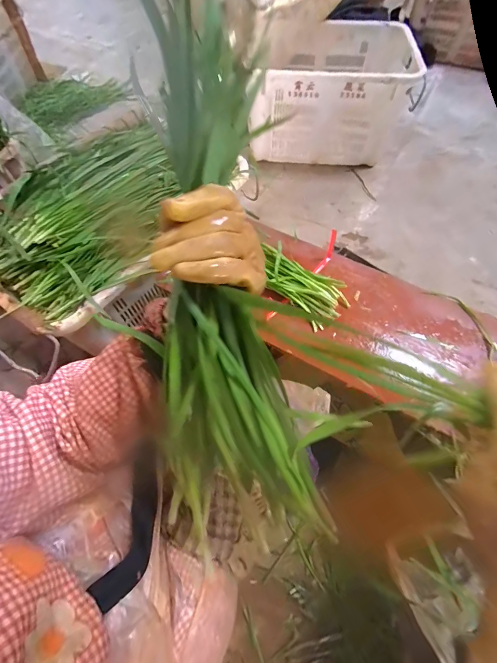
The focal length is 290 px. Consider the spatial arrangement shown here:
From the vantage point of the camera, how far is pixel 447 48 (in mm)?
1925

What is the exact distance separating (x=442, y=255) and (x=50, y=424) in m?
1.295

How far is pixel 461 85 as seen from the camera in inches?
71.84

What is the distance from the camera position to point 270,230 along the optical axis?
749 millimetres

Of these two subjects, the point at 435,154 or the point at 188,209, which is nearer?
the point at 188,209

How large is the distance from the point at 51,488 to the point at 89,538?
0.100 meters

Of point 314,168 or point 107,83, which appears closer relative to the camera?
point 314,168

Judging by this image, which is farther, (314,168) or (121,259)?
(314,168)

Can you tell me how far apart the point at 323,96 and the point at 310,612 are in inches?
63.99

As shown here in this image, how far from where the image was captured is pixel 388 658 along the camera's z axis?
2.073 ft

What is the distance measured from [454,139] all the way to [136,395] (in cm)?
201.9

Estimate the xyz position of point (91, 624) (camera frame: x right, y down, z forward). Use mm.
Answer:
(-113, 212, 212)

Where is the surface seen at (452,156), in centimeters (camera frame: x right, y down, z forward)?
(100.1, -86.2, 144.0)

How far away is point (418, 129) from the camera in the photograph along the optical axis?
5.094 feet

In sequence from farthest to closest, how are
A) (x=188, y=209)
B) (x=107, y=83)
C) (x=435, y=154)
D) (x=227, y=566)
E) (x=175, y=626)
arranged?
(x=107, y=83) → (x=435, y=154) → (x=227, y=566) → (x=175, y=626) → (x=188, y=209)

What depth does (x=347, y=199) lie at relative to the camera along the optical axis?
127.5cm

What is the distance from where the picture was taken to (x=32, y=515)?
0.240m

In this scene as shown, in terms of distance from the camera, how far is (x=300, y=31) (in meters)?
1.291

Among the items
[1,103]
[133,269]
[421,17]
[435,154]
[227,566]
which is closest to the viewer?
[227,566]

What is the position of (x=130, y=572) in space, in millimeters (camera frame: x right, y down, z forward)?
(-110, 225, 274)

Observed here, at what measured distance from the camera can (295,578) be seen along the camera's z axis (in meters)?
0.689

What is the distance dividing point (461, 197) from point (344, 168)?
53.2cm

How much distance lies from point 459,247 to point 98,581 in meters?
1.354
